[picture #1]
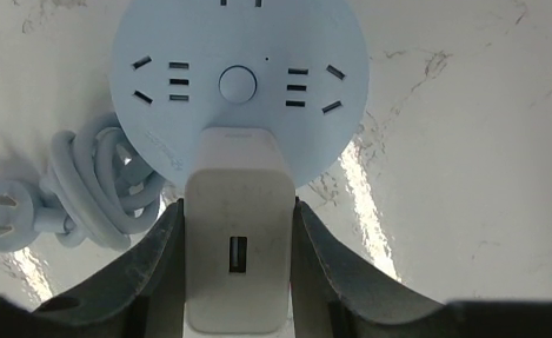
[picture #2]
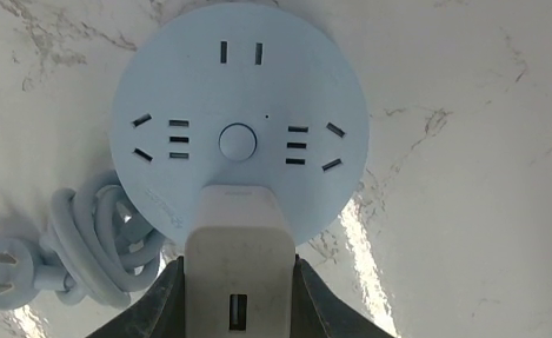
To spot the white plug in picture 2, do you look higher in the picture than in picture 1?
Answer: no
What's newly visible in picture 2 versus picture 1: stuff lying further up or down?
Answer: up
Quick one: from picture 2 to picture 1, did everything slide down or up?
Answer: up
